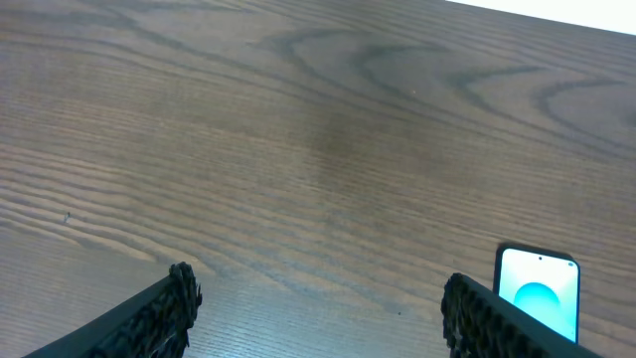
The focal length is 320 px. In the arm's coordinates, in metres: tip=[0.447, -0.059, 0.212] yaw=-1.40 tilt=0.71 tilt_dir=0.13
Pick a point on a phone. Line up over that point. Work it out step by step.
Phone: at (538, 272)
Going straight down, the gripper lands at: (310, 271)
Error right in the image ≈ 0.212 m
Error up in the image ≈ -0.001 m
Image right, in the arm's axes = (cos(yaw), sin(yaw)) = (cos(-1.40), sin(-1.40)) = (0.170, -0.985)
Image up, in the arm's axes = (-sin(yaw), cos(yaw)) = (0.985, 0.170)
Move = error right * image right + error up * image up = 0.212 * (0.170, -0.985) + (-0.001) * (0.985, 0.170) = (0.035, -0.209) m
Target = tip + move = (0.447, -0.059) + (0.035, -0.209) = (0.482, -0.268) m
Distance to move = sqrt(0.035^2 + (-0.209)^2) = 0.212 m
Lined up to begin with (within 0.02 m)? 0.212 >= 0.02, so no
